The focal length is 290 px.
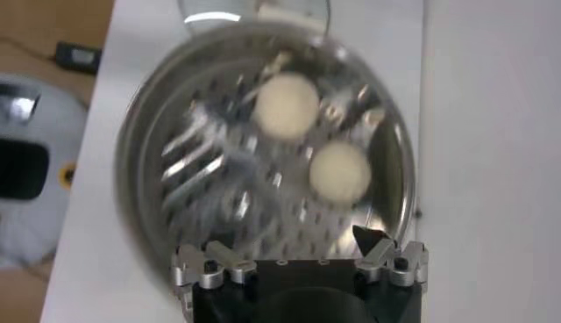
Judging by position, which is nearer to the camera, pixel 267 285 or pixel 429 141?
pixel 267 285

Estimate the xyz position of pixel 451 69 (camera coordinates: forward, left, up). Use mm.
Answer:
(621, -367, 210)

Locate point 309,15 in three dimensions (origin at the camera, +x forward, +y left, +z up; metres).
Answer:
(0.558, -0.053, 0.293)

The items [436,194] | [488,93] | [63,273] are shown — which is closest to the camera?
[63,273]

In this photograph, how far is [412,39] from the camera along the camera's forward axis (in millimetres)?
614

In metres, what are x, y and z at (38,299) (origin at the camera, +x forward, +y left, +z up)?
(0.971, 0.830, -0.450)

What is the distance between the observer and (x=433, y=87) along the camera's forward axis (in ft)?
1.968

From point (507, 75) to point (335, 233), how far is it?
0.623 meters

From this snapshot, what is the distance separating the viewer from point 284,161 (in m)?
0.349

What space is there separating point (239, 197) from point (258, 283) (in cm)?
18.9

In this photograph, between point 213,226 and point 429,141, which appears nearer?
point 213,226

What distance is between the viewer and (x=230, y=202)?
0.330m

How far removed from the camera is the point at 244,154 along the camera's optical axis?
1.113ft

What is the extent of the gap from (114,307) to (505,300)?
71.2cm

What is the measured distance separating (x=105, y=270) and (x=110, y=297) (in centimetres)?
4.0

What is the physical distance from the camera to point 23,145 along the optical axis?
0.828m

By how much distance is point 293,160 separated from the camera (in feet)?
1.153

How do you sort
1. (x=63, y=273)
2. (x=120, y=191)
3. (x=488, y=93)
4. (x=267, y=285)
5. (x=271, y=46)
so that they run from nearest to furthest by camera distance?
(x=267, y=285) < (x=120, y=191) < (x=271, y=46) < (x=63, y=273) < (x=488, y=93)

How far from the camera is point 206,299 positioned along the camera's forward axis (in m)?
0.138

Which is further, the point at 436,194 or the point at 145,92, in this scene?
the point at 436,194

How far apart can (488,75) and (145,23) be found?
0.719 m

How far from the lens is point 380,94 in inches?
12.93

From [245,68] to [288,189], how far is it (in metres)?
0.153
